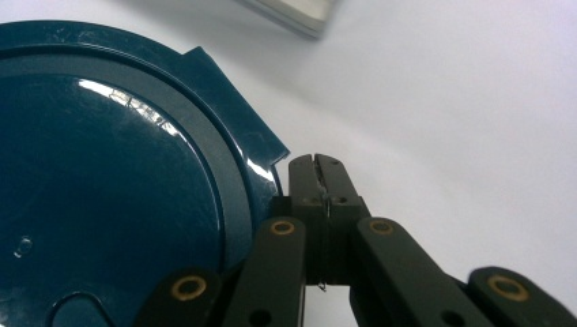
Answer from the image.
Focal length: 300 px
does the camera sit more than 50 millimetres from the surface at (219, 169)

yes

What is the distance between the camera and the surface at (344, 61) (mm)?

approximately 191 millimetres

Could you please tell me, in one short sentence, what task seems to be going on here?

The gripper seems to be reaching for the edge of a round, lid-like plastic object.

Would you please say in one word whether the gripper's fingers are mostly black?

Yes

The surface at (330, 67) vs the teal lid at (101, 177), which is nearer the lens?

the teal lid at (101, 177)

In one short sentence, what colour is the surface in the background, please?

The surface in the background is white.

Is the surface at (146, 14) more remote from the camera than the surface at (143, 45)?

yes

